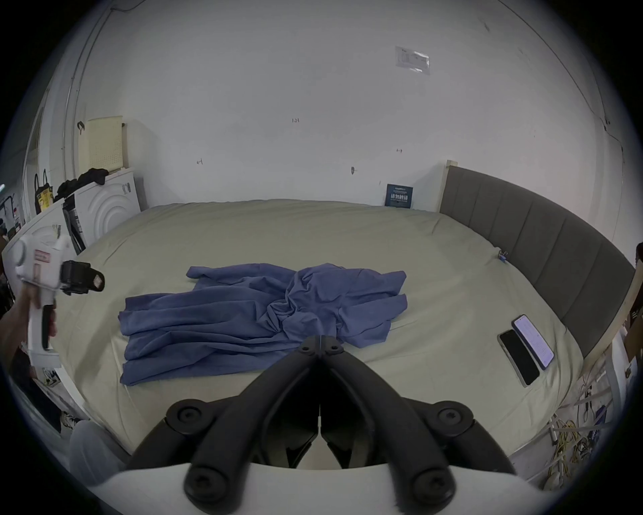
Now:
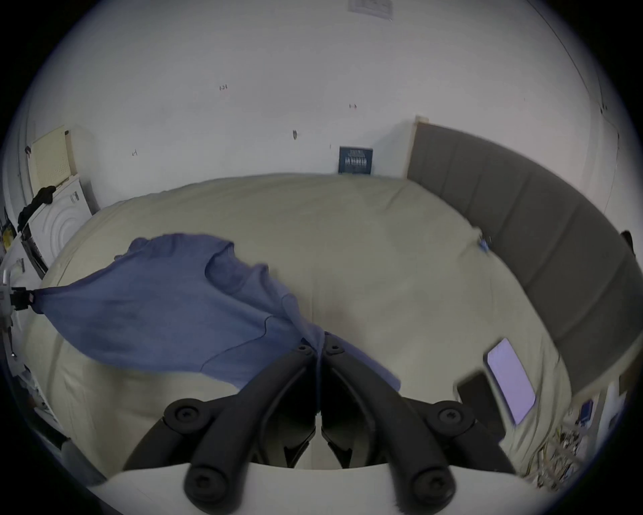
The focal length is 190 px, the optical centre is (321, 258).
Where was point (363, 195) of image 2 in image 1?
[415, 223]
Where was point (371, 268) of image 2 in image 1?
[439, 269]
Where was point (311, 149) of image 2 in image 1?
[363, 183]
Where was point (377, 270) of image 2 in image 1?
[443, 270]
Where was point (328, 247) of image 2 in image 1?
[408, 255]
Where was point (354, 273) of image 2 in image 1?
[430, 271]
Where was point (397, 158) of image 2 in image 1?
[430, 195]
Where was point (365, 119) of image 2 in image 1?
[408, 161]
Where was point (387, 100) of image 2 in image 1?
[426, 146]
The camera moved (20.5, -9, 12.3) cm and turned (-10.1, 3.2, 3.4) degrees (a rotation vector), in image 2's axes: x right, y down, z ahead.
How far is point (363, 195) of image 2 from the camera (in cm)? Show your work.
In image 1: (415, 223)
Lens distortion: too large to triangulate
Estimated depth ≈ 59.0 cm
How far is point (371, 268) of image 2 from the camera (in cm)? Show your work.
In image 1: (439, 269)
Lens distortion: too large to triangulate
Estimated depth ≈ 35.6 cm
